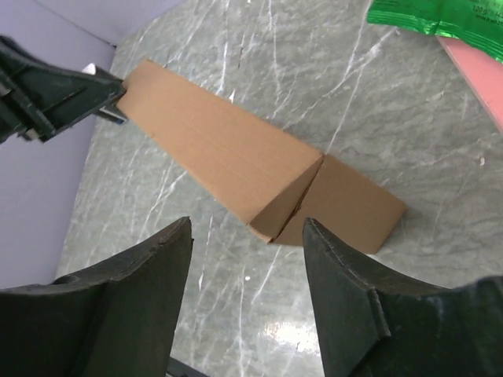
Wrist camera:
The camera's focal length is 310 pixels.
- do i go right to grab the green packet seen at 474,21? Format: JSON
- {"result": true}
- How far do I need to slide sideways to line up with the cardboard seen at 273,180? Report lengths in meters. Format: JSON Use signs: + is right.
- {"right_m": 0.014}
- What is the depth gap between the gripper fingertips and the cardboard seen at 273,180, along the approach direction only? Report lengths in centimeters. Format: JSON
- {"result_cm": 3.7}
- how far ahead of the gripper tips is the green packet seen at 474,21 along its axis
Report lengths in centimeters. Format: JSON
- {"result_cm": 18.0}
